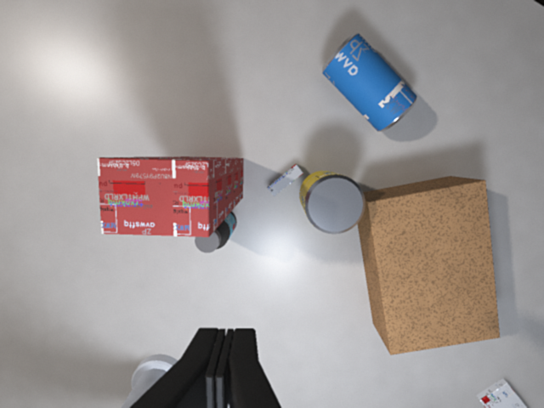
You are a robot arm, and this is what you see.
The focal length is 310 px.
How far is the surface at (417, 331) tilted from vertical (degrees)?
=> 90 deg
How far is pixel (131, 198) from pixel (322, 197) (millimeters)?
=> 216 mm
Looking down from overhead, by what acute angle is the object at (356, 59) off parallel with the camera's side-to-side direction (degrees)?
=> 44 deg
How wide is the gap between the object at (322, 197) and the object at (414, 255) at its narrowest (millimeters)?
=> 9 mm
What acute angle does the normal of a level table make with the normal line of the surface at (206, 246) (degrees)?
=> 0 deg
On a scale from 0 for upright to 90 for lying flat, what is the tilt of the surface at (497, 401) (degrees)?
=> 90 deg
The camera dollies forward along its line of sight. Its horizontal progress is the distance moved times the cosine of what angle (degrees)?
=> 81 deg
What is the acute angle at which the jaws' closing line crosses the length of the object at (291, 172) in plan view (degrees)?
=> 40 deg
